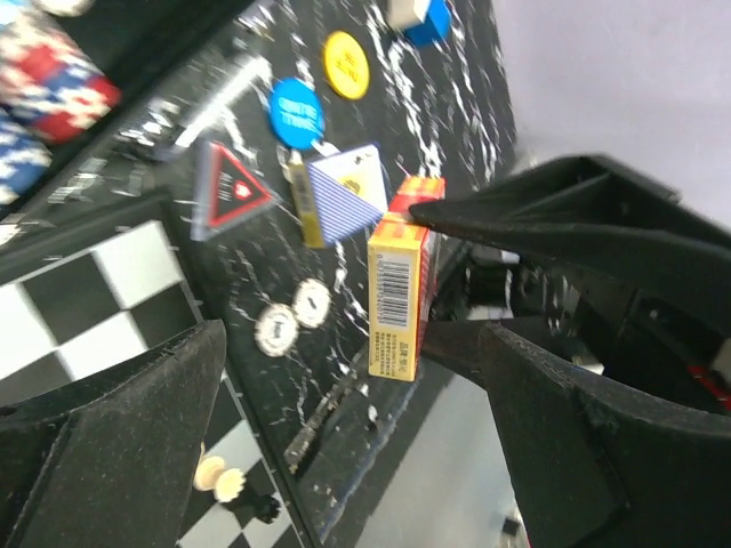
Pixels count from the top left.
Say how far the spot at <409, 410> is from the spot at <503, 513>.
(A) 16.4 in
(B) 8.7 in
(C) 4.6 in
A

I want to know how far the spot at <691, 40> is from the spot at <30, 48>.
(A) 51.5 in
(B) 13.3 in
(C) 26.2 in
C

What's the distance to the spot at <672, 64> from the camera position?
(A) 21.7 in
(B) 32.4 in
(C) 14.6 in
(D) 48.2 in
A

